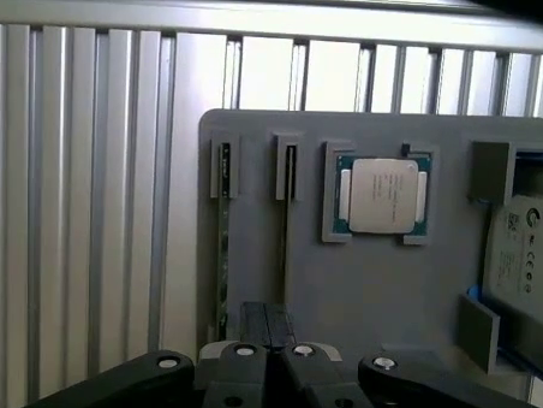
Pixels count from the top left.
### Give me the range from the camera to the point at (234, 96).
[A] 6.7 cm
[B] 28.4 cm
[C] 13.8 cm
[B] 28.4 cm

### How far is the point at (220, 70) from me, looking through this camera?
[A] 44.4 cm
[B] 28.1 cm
[B] 28.1 cm

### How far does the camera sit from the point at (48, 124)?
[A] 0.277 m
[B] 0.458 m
[A] 0.277 m

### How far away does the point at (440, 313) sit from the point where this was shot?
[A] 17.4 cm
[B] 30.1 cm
[B] 30.1 cm

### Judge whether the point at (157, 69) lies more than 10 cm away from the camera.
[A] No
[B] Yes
[B] Yes

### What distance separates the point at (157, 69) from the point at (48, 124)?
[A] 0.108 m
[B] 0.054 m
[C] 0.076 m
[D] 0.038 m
[C] 0.076 m

